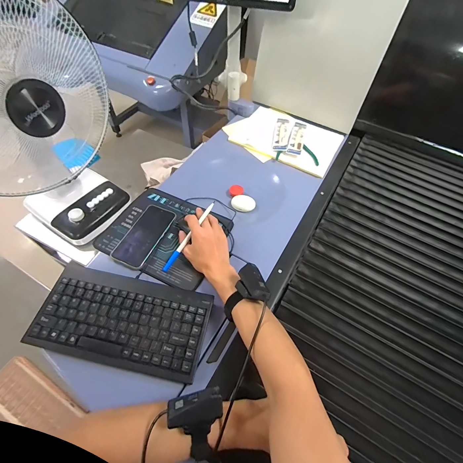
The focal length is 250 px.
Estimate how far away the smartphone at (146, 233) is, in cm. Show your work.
Edges: (164, 209), (123, 264)
Real span parallel to the image plane ~ 15.4 cm
Span in pixels = sqrt((164 - 123)**2 + (264 - 209)**2) = 69 px
Distance = focal length * real span / span in pixels = 250 * 15.4 / 69 = 55.8 cm
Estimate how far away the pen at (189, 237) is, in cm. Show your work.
Edges: (213, 202), (163, 271)
Real span parallel to the image plane ~ 17.9 cm
Span in pixels = sqrt((213 - 163)**2 + (271 - 202)**2) = 85 px
Distance = focal length * real span / span in pixels = 250 * 17.9 / 85 = 52.6 cm
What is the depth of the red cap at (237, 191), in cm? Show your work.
Edges: (228, 191), (244, 191)
Real span parallel to the image plane ~ 4.3 cm
Span in pixels = 244 - 228 = 16 px
Distance = focal length * real span / span in pixels = 250 * 4.3 / 16 = 67.2 cm
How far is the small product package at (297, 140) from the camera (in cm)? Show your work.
Edges: (300, 122), (293, 154)
Real span parallel to the image plane ~ 10.5 cm
Span in pixels = sqrt((300 - 293)**2 + (154 - 122)**2) = 33 px
Distance = focal length * real span / span in pixels = 250 * 10.5 / 33 = 79.5 cm
